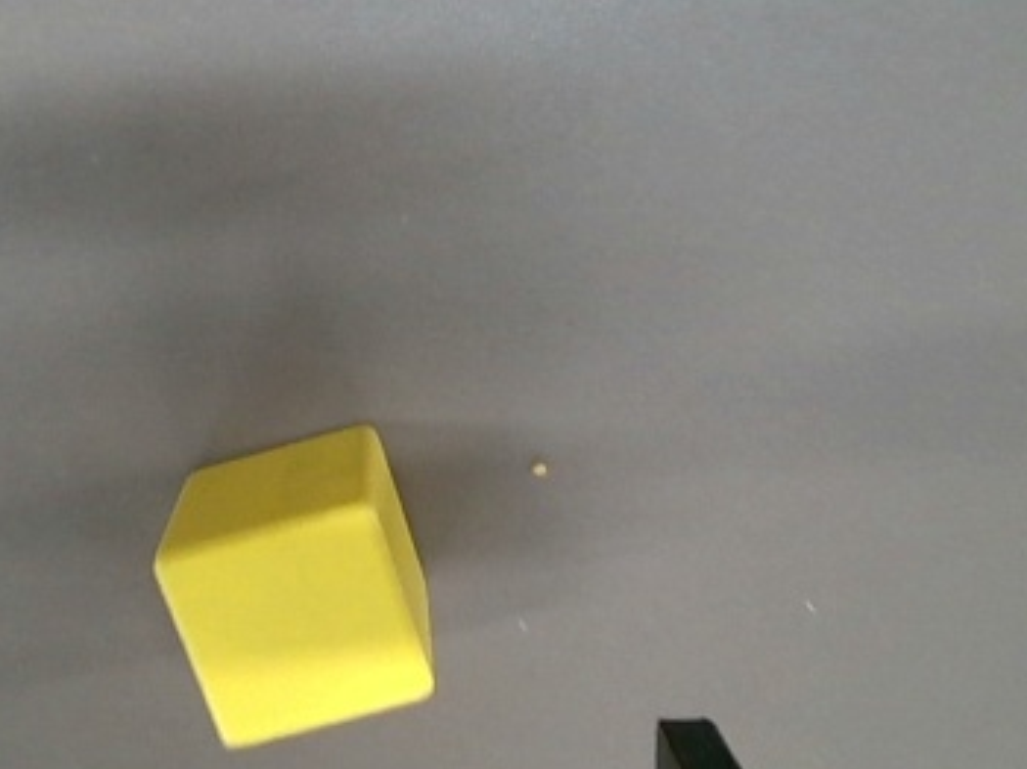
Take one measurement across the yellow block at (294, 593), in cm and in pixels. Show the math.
True size ≈ 6.4 cm
Edge pixels: (256, 456), (330, 722)
Size in the image = √((330 − 256)² + (722 − 456)²) = 276 px
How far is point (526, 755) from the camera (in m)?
0.307
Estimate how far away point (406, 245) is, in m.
0.270
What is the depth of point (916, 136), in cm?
26.2
